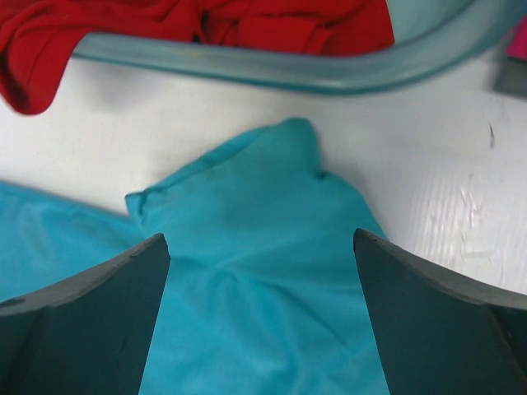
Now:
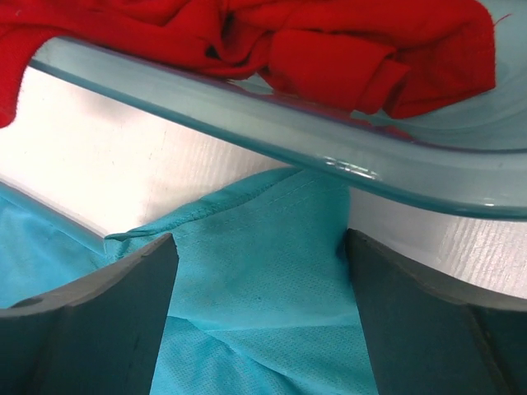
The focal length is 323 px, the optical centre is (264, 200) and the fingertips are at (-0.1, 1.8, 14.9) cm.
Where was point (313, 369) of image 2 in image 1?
[304, 275]
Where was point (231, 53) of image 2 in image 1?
[210, 40]
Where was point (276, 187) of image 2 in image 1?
[258, 139]
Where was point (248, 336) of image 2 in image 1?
[250, 259]
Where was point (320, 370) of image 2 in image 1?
[309, 275]
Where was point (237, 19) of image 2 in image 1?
[211, 16]
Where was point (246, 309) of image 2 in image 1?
[246, 240]
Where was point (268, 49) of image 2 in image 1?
[236, 34]
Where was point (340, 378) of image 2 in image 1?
[326, 278]
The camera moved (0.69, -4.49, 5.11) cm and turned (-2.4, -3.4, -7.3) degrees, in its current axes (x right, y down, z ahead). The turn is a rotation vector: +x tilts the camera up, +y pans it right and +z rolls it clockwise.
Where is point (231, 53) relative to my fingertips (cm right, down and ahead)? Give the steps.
Same point in image 1: (210, 40)
Lens distortion: small
Corrected for the turn = (210, 40) rotated by (2.4, 3.4, 7.3) degrees = (250, 19)
Shift in y = 19 − 53 = -34 px
Pixels from centre = 19 − 200 = -181 px
Depth = (focal length × move down − pixels from centre × move ahead) / shift = (323 × (-4.49) − (-181) × 5.11) / (-34) = (-1450.27 − (-924.91)) / (-34) = -525.36 / (-34) = 15.5 cm
Right of the camera = (x − centre x) × depth / focal length = (231 − 264) × 15.5 / 323 = -1.6 cm
Down from the camera = (y − centre y) × depth / focal length = (53 − 200) × 15.5 / 323 = -7.1 cm
From the fingertips = (right, down, depth) − fingertips = (-1.6, -7.1, 15.5) − (-0.1, 1.8, 14.9) = (-1.5, -8.9, 0.6) cm
Between the fingers? no
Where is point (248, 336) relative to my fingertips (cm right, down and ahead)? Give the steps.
Same point in image 1: (250, 259)
Lens distortion: small
Corrected for the turn = (250, 259) rotated by (2.4, 3.4, 7.3) degrees = (263, 244)
Shift in y = 244 − 336 = -92 px
Pixels from centre = 244 − 200 = 44 px
Depth = (focal length × move down − pixels from centre × move ahead) / shift = (323 × (-4.49) − 44 × 5.11) / (-92) = (-1450.27 − 224.84) / (-92) = -1675.11 / (-92) = 18.2 cm
Right of the camera = (x − centre x) × depth / focal length = (248 − 264) × 18.2 / 323 = -0.9 cm
Down from the camera = (y − centre y) × depth / focal length = (336 − 200) × 18.2 / 323 = 7.7 cm
From the fingertips = (right, down, depth) − fingertips = (-0.9, 7.7, 18.2) − (-0.1, 1.8, 14.9) = (-0.8, 5.9, 3.3) cm
Between the fingers? no
